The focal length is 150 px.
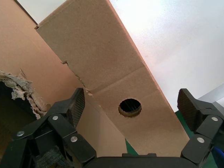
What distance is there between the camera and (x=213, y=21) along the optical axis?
349 mm

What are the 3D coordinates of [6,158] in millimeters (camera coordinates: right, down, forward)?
(-51, 37, 77)

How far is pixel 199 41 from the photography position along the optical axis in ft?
1.22

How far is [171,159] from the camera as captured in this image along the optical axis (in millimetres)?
70

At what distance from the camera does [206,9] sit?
334 mm

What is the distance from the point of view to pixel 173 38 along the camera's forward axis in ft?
1.20

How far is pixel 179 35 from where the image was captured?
361 mm

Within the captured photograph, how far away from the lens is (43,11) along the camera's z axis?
0.32 m

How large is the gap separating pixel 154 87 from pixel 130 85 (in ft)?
0.07

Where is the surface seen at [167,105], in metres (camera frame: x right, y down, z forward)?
(0.051, 0.020, 0.137)

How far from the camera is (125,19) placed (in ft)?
1.10

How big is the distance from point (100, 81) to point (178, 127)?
91mm

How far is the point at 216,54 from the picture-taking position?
39.3 centimetres

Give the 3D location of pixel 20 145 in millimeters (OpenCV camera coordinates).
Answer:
(-50, 34, 86)

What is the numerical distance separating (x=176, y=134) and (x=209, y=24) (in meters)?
0.33
